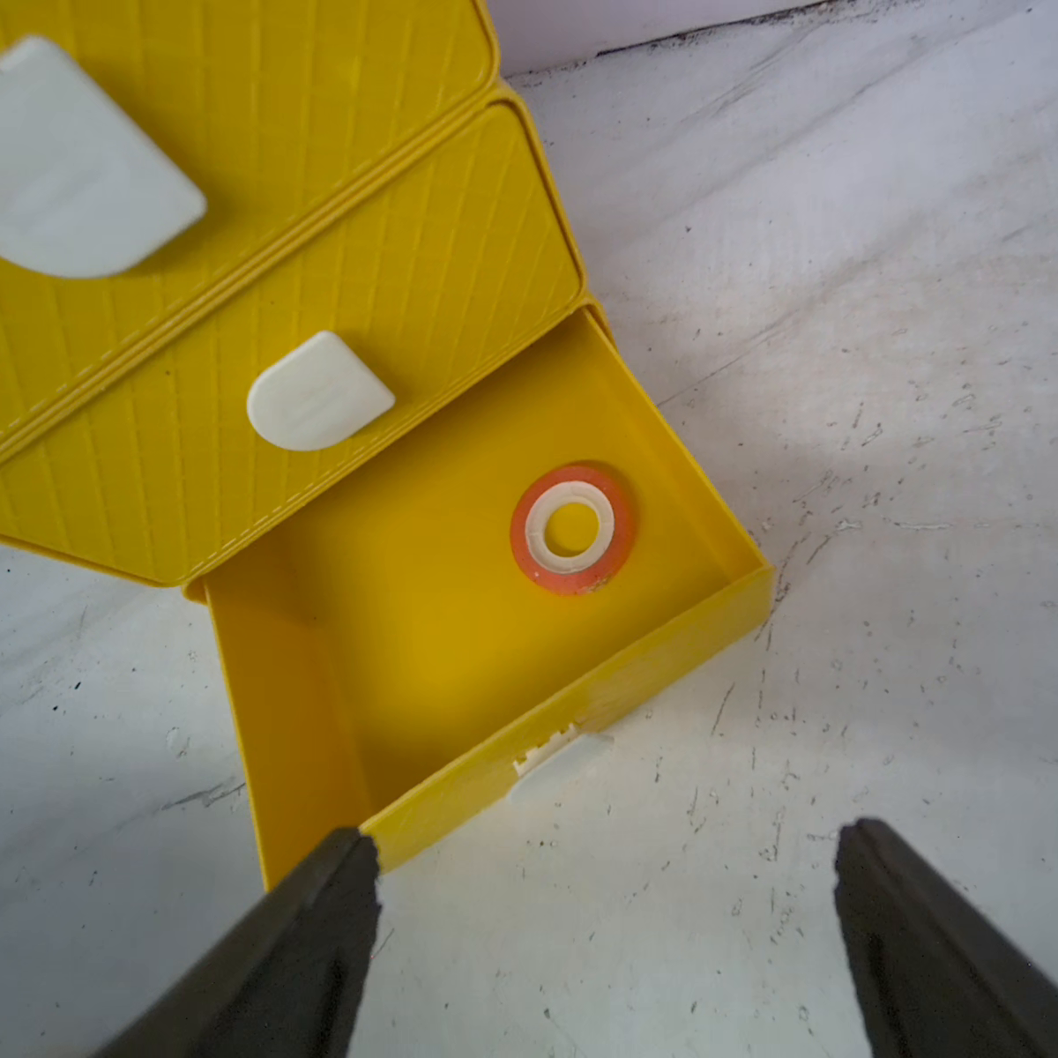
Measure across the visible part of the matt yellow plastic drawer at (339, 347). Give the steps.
Physical size ≈ 18.5 cm
Opposite edges: (55, 555), (551, 194)
Size in the image = √((551 − 55)² + (555 − 194)²) = 613 px
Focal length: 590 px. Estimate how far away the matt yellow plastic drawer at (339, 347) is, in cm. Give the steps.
Distance from the camera = focal length × physical size ÷ size in the image = 590 × 18.5 ÷ 613 = 17.8 cm
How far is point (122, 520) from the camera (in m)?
0.187
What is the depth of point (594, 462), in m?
0.274
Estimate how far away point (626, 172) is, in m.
0.348
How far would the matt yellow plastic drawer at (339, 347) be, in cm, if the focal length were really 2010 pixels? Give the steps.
Distance from the camera = focal length × physical size ÷ size in the image = 2010 × 18.5 ÷ 613 = 60.7 cm
